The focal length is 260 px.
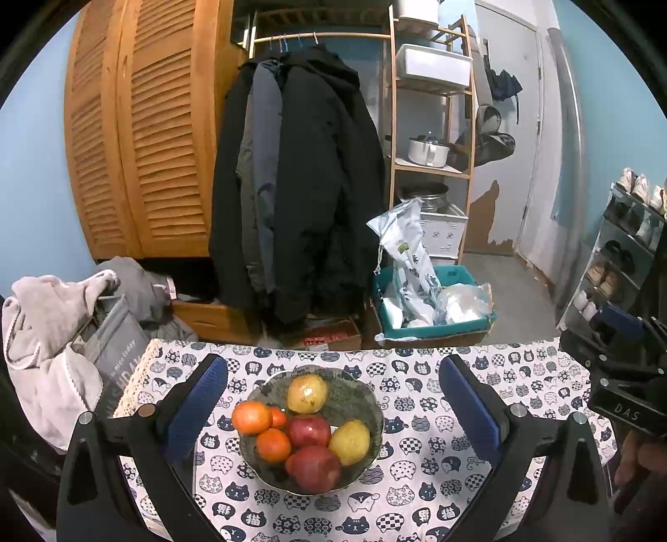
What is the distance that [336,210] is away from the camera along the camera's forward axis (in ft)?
2.179

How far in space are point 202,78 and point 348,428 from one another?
0.849m

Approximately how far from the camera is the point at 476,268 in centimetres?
157.2

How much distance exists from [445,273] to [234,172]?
75.1 cm

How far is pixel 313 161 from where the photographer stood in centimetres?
54.8

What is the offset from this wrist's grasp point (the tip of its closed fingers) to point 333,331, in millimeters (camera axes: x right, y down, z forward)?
(6, 147, 796)

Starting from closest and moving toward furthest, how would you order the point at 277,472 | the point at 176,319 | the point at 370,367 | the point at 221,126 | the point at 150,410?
the point at 150,410 → the point at 277,472 → the point at 370,367 → the point at 221,126 → the point at 176,319

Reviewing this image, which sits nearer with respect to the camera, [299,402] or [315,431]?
[315,431]

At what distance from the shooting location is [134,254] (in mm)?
751

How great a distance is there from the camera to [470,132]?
26.48 inches

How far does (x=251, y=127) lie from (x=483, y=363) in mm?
787

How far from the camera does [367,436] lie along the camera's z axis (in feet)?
1.110

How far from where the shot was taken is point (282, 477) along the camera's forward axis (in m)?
0.325

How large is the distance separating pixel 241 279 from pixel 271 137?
0.394 metres

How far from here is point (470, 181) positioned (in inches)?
29.45

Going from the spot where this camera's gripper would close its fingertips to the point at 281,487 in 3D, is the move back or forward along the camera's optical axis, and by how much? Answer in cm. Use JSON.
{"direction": "forward", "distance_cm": 15.3}

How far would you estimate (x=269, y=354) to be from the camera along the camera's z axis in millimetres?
526

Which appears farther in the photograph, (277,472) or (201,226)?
(201,226)

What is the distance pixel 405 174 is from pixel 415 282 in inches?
22.77

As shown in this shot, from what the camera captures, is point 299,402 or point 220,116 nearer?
point 299,402

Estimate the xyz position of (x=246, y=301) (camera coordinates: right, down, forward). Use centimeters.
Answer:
(-25.2, 5.8, 72.8)

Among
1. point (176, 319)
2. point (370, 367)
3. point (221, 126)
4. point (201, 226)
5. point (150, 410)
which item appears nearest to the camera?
point (150, 410)

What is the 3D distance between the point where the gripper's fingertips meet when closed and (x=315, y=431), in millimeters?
295

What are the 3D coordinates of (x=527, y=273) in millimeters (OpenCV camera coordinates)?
(1483, -59, 1526)

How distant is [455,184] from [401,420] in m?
1.058

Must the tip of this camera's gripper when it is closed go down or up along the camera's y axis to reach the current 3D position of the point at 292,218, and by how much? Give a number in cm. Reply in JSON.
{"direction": "up", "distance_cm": 17.9}

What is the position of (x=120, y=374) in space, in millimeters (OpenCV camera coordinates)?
(-505, 223, 426)
